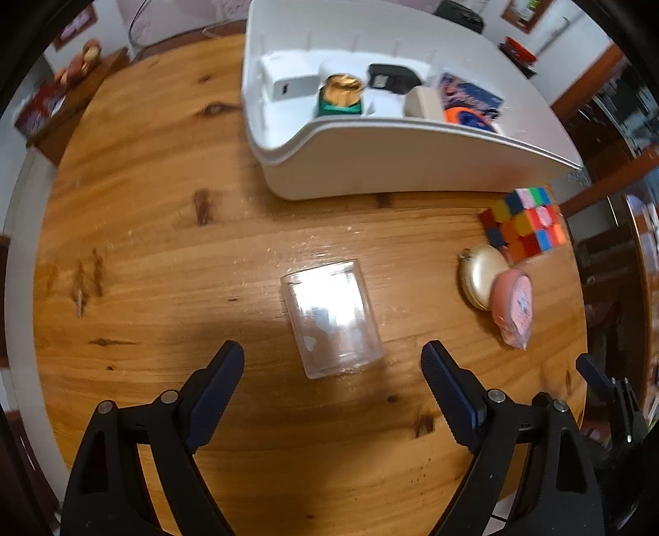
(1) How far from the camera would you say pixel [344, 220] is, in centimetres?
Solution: 17.8 centimetres.
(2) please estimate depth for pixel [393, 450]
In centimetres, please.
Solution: 14.9 centimetres.
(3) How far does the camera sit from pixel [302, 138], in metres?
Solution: 0.100 metres.
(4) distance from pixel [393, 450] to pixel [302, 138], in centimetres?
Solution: 20.3 centimetres.
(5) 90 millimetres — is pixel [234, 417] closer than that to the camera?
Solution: Nope.
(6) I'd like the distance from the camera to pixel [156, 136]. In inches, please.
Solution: 6.7 inches.
